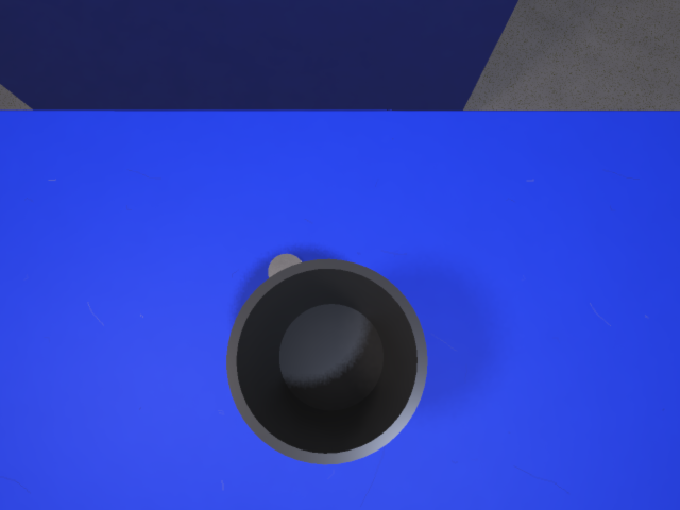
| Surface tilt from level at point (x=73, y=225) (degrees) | 0 |
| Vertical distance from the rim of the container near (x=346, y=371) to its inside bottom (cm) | 10 |
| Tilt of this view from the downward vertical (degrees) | 11 |
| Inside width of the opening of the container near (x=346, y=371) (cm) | 8 |
